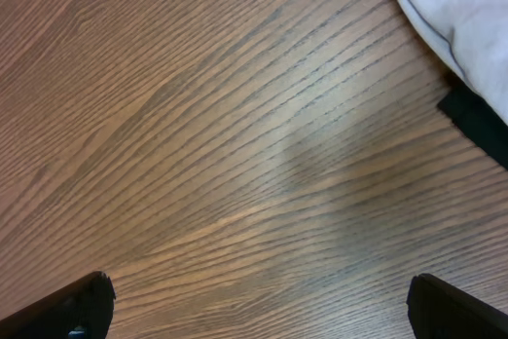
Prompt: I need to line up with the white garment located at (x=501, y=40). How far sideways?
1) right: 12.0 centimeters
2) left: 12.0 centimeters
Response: 1

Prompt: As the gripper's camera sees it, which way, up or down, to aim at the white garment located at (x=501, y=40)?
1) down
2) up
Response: 2

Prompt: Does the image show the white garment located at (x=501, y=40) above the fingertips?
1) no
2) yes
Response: 2

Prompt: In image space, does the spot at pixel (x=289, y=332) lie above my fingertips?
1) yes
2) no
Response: 2

